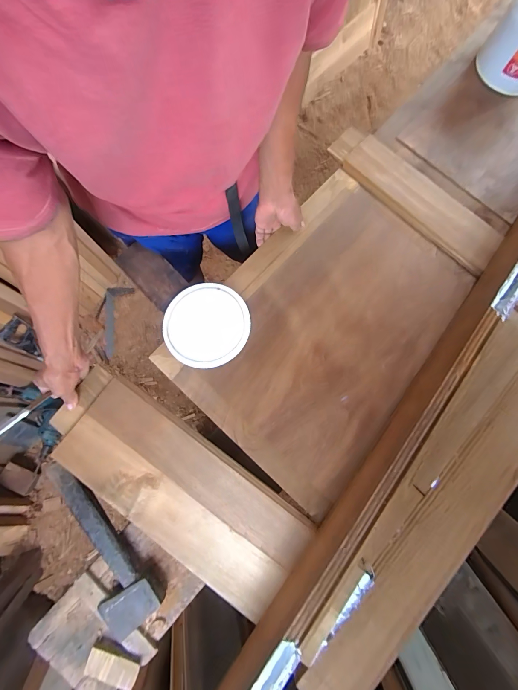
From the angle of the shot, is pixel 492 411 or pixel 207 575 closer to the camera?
pixel 207 575

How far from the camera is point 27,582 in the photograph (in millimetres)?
942

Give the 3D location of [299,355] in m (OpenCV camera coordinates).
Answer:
(0.081, 0.020, 0.609)

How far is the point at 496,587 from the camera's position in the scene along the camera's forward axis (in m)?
0.664

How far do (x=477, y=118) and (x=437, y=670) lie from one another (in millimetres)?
1174

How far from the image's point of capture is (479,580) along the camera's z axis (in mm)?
694

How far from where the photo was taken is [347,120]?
1467 millimetres

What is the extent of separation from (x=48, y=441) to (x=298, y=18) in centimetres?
131.4

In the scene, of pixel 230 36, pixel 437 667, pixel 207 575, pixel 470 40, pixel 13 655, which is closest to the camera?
pixel 230 36

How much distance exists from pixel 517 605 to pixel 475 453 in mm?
342

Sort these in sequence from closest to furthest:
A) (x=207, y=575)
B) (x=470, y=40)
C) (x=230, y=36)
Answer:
1. (x=230, y=36)
2. (x=207, y=575)
3. (x=470, y=40)

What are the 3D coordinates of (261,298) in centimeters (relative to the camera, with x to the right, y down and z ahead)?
(0.5, -9.6, 62.3)

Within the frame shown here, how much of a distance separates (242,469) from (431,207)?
0.693 metres

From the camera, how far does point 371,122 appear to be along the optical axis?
58.68 inches

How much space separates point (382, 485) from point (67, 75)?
0.584m

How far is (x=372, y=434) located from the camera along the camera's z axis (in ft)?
1.902

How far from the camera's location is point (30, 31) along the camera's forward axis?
169 mm

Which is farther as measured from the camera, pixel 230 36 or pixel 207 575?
pixel 207 575

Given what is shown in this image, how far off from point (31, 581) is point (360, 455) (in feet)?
3.698

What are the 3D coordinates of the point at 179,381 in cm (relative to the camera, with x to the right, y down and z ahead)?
(-15.7, 7.2, 60.1)

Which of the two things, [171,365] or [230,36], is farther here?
[171,365]

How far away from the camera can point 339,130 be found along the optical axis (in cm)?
145.4

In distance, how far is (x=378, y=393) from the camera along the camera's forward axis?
1.952ft
